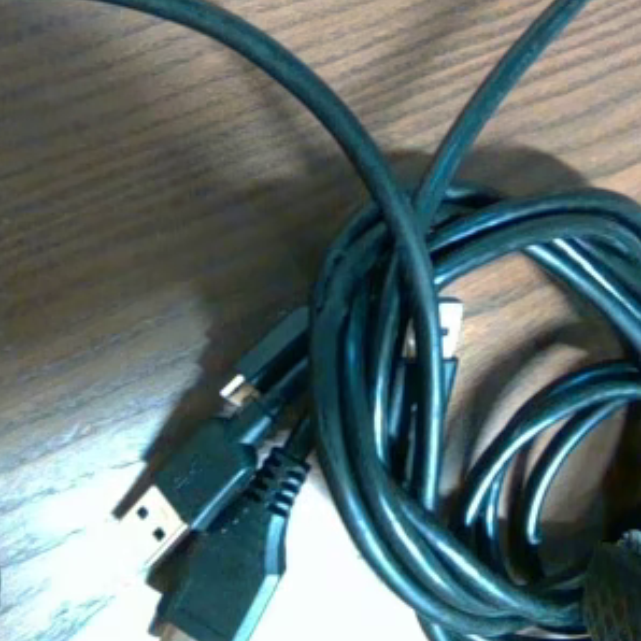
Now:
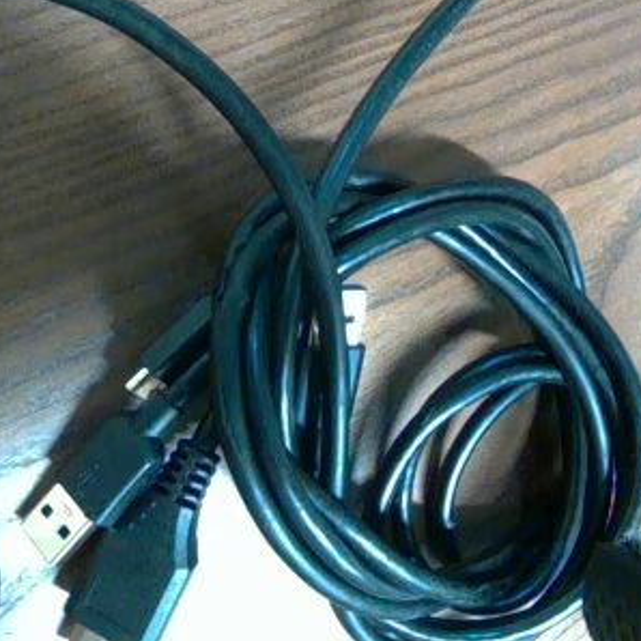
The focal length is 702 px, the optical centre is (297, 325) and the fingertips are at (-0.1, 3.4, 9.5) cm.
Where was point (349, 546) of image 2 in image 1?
[440, 559]
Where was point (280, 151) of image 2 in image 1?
[380, 161]
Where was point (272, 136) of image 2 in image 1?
[371, 146]
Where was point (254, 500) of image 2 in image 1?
[348, 509]
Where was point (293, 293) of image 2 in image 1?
[390, 304]
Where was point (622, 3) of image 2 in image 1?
out of view
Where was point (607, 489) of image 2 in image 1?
out of view
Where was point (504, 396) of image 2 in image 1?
[593, 413]
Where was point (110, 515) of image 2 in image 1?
[204, 519]
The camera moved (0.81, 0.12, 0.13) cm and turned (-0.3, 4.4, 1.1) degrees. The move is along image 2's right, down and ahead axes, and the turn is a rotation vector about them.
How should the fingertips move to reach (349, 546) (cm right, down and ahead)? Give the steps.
Match in image 1: (440, 559)
Lens distortion: small
Corrected for the turn = (440, 559) rotated by (0.3, -4.4, -1.1) degrees = (389, 550)
Disparity in x = 389 - 349 = 40 px
Pixels from centre = 389 - 297 = 92 px
Depth = (focal length · move right - pixels from centre · move ahead) / disparity = (702 · 0.81 - 92 · 0.13) / 40 = (568.62 - 11.96) / 40 = 556.66 / 40 = 13.9 cm
Right of the camera = (x - centre x) · depth / focal length = (349 - 297) · 13.9 / 702 = 1.0 cm
Down from the camera = (y - centre y) · depth / focal length = (546 - 325) · 13.9 / 702 = 4.4 cm
From the fingertips = (right, down, depth) - fingertips = (1.0, 4.4, 13.9) - (-0.1, 3.4, 9.5) = (1.1, 1.0, 4.4) cm
Would closing now pinch that exact spot? no
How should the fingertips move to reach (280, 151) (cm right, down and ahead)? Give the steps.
Match in image 1: (380, 161)
Lens distortion: small
Corrected for the turn = (380, 161) rotated by (0.3, -4.4, -1.1) degrees = (323, 157)
Disparity in x = 323 - 280 = 43 px
Pixels from centre = 323 - 297 = 26 px
Depth = (focal length · move right - pixels from centre · move ahead) / disparity = (702 · 0.81 - 26 · 0.13) / 43 = (568.62 - 3.38) / 43 = 565.24 / 43 = 13.1 cm
Right of the camera = (x - centre x) · depth / focal length = (280 - 297) · 13.1 / 702 = -0.3 cm
Down from the camera = (y - centre y) · depth / focal length = (151 - 325) · 13.1 / 702 = -3.2 cm
From the fingertips = (right, down, depth) - fingertips = (-0.3, -3.2, 13.1) - (-0.1, 3.4, 9.5) = (-0.2, -6.6, 3.6) cm
Would closing now pinch that exact spot? no
